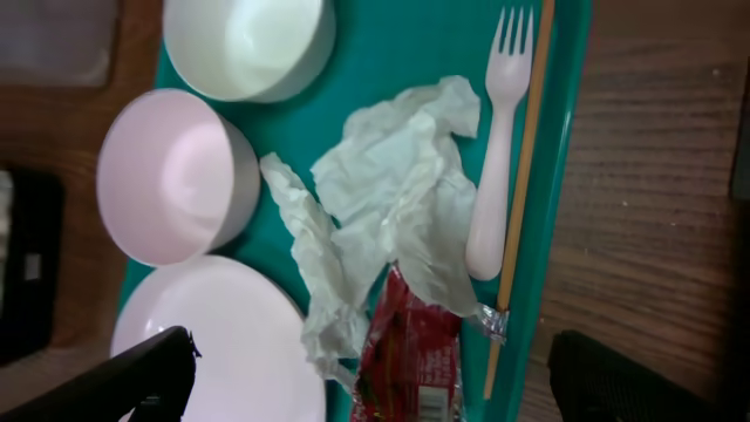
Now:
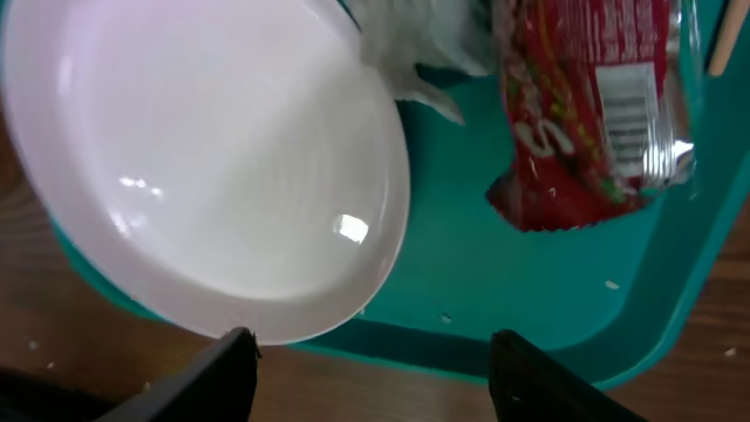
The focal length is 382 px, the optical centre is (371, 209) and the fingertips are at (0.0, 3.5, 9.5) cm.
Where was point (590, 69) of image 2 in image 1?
[415, 387]
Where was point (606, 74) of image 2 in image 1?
[424, 390]
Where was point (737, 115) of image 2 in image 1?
out of view
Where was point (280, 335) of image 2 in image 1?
out of view
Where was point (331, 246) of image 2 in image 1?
out of view
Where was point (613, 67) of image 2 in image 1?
[428, 387]
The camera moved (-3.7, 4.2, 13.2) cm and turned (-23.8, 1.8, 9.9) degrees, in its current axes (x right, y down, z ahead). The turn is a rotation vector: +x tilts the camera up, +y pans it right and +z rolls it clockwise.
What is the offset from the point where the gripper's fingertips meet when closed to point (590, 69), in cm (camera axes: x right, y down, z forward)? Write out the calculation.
Same point in image 1: (415, 387)
Lens distortion: small
Corrected for the turn = (415, 387) rotated by (23.8, -1.8, -9.9) degrees = (413, 209)
Parallax in x = 413 - 590 = -177 px
Pixels from centre = 413 - 371 = 42 px
Depth = (focal length * move right - pixels from centre * move ahead) / parallax = (382 * (-3.7) - 42 * 13.2) / (-177) = (-1413.4 - 554.4) / (-177) = -1967.8 / (-177) = 11.1 cm
Right of the camera = (x - centre x) * depth / focal length = (590 - 371) * 11.1 / 382 = 6.4 cm
Down from the camera = (y - centre y) * depth / focal length = (69 - 209) * 11.1 / 382 = -4.1 cm
Offset = (right, down, depth) - fingertips = (6.4, -4.1, 11.1) - (0.0, 3.5, 9.5) = (6.4, -7.6, 1.6) cm
Between the fingers? no
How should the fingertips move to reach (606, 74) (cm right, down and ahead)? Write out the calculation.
Same point in image 1: (424, 390)
Lens distortion: small
Corrected for the turn = (424, 390) rotated by (23.8, -1.8, -9.9) degrees = (422, 210)
Parallax in x = 422 - 606 = -184 px
Pixels from centre = 422 - 371 = 51 px
Depth = (focal length * move right - pixels from centre * move ahead) / parallax = (382 * (-3.7) - 51 * 13.2) / (-184) = (-1413.4 - 673.2) / (-184) = -2086.6 / (-184) = 11.3 cm
Right of the camera = (x - centre x) * depth / focal length = (606 - 371) * 11.3 / 382 = 7.0 cm
Down from the camera = (y - centre y) * depth / focal length = (74 - 209) * 11.3 / 382 = -4.0 cm
Offset = (right, down, depth) - fingertips = (7.0, -4.0, 11.3) - (0.0, 3.5, 9.5) = (7.0, -7.5, 1.8) cm
Between the fingers? no
